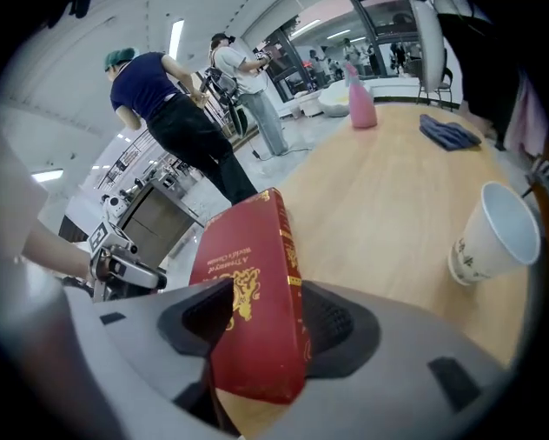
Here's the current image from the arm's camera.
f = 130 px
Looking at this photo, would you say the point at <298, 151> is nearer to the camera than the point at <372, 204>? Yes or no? no
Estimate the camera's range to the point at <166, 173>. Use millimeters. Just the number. 2737
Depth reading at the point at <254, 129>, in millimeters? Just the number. 3437
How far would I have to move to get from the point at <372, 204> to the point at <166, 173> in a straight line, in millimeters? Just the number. 4107
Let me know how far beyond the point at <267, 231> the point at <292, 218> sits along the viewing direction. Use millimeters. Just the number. 62
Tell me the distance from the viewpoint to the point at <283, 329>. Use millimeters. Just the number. 94
